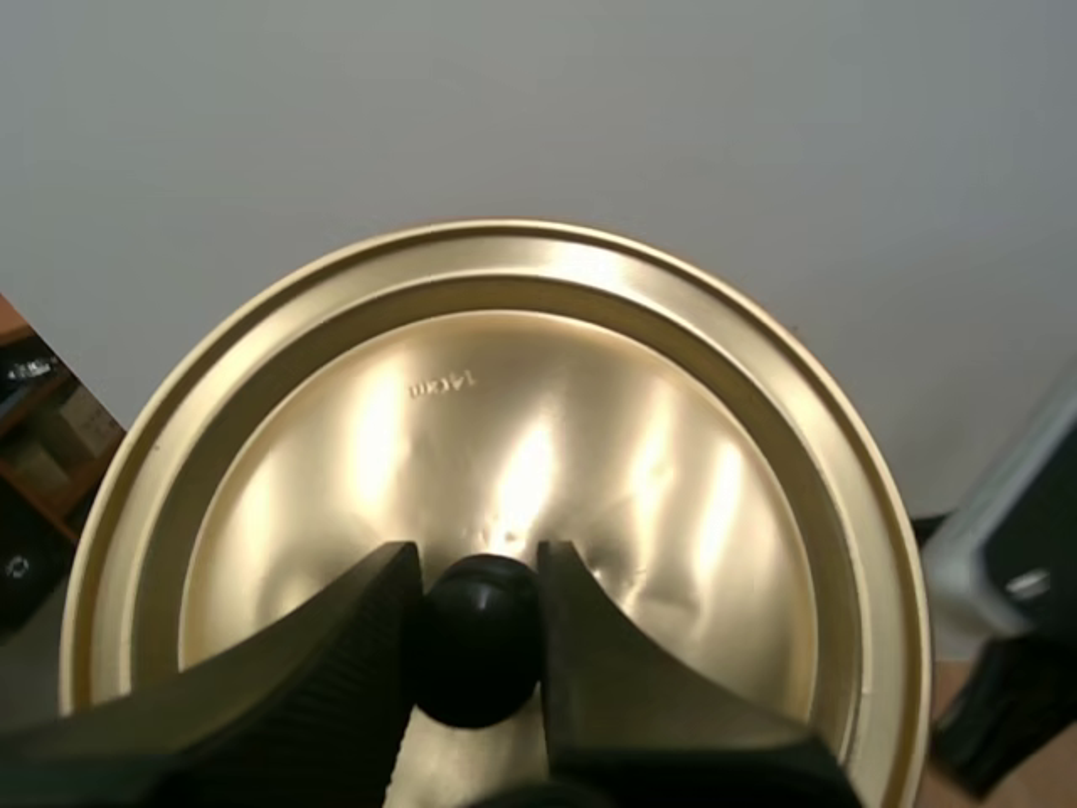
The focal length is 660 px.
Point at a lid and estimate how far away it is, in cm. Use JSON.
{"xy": [461, 388], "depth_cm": 14.8}
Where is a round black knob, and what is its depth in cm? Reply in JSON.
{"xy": [473, 664], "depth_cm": 11.4}
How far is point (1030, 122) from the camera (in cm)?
24.7
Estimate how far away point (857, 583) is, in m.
0.13
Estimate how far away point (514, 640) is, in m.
0.12
